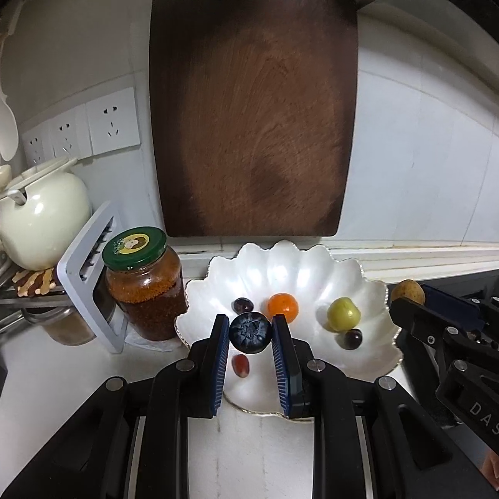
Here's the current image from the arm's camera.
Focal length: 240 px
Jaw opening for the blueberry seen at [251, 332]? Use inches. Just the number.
0.9
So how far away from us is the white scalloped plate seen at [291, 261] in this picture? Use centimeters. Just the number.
38.8
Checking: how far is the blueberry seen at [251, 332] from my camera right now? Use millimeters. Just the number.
111
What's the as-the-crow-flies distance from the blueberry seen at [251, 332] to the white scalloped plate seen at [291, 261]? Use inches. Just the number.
11.3
